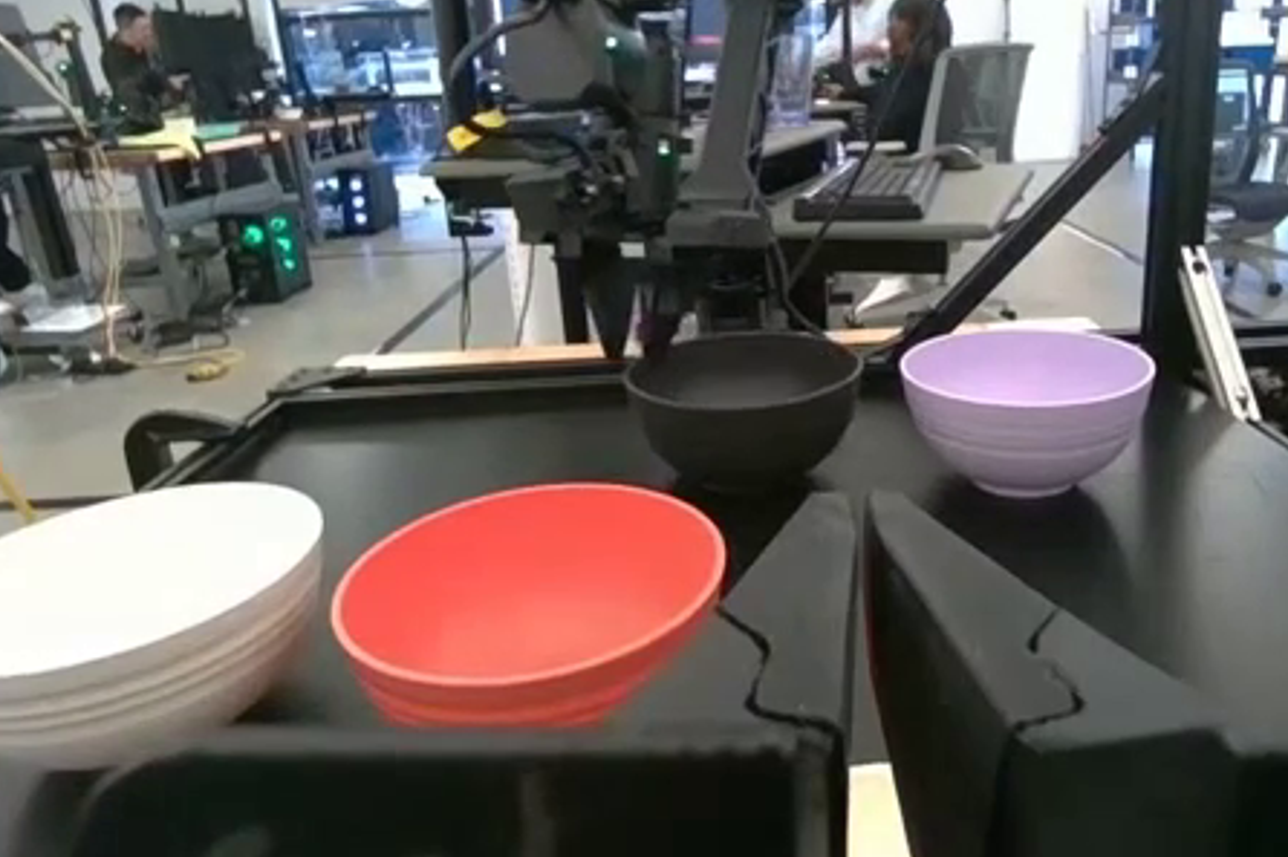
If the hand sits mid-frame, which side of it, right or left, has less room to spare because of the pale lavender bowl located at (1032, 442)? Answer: Right.
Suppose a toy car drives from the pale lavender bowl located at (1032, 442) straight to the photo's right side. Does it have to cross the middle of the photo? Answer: No.
